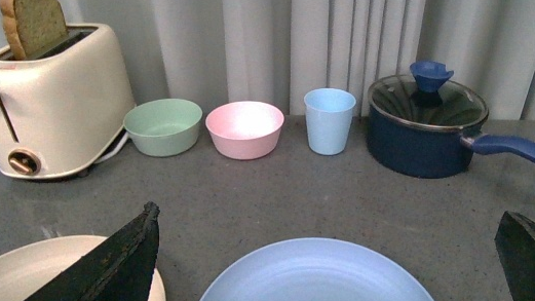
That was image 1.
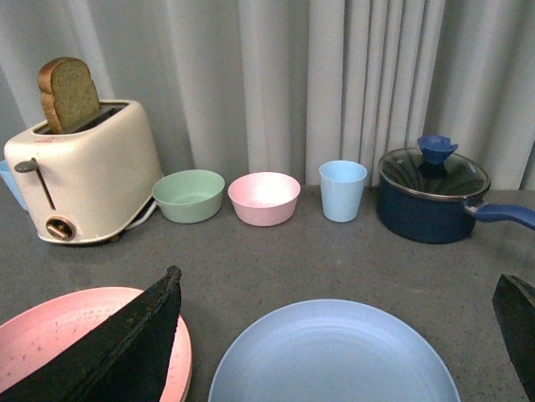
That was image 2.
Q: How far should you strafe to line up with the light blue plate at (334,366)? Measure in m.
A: right: 0.022 m
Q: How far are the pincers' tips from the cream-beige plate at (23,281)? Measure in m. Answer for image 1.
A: 0.415 m
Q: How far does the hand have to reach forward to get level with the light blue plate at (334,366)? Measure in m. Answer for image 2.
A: 0.171 m
